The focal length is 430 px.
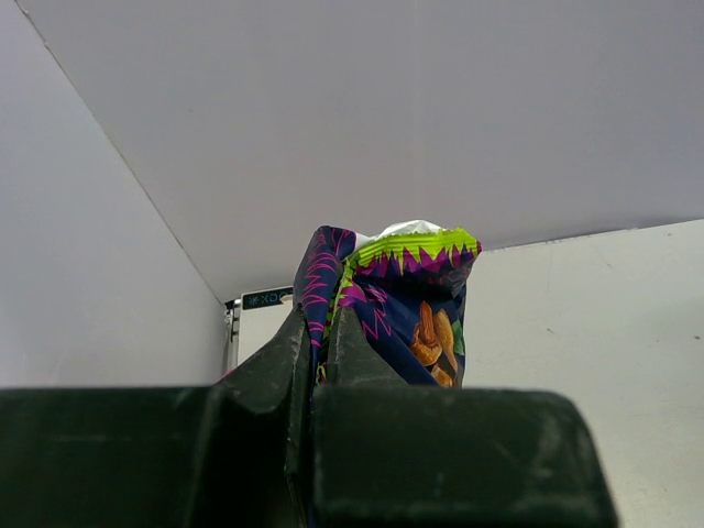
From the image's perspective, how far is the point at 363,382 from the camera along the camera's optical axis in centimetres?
8.2

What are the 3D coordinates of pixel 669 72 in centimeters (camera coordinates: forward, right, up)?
(54.5, 41.5, 25.0)

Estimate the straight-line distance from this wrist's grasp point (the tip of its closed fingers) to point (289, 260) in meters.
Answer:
0.615

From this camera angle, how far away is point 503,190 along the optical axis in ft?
2.241

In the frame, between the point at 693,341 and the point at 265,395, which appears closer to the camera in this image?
the point at 265,395

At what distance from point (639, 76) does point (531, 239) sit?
0.307 m

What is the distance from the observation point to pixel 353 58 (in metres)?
0.496

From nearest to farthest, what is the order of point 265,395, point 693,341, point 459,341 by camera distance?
point 265,395
point 459,341
point 693,341

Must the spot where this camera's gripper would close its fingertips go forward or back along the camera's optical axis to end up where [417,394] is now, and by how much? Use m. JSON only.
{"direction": "back", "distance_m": 0.115}

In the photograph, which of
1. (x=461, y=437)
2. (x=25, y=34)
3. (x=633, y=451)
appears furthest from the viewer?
(x=633, y=451)

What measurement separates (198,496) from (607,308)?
781 mm

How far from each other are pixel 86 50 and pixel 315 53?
0.800ft

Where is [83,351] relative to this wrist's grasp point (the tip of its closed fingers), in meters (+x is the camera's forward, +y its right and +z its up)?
(0.270, -0.250, -0.065)

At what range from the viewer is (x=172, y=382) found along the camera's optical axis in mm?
585

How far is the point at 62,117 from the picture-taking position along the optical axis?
44.9 centimetres

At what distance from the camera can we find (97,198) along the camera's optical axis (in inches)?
19.12

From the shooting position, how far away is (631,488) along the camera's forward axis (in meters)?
0.533

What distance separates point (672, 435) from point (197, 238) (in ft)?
2.395

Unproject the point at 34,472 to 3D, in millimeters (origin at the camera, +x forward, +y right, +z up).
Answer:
(31, -22, -15)

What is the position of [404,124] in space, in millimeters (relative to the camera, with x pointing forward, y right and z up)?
(571, 80, 190)

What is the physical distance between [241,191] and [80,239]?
0.774ft

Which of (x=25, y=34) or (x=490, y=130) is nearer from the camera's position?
(x=25, y=34)

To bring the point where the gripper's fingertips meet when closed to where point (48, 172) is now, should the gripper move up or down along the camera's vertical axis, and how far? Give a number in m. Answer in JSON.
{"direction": "up", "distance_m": 0.110}

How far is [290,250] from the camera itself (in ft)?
2.425

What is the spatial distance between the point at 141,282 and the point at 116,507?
1.890 feet

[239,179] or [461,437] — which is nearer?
[461,437]

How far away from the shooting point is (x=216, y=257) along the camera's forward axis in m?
0.733
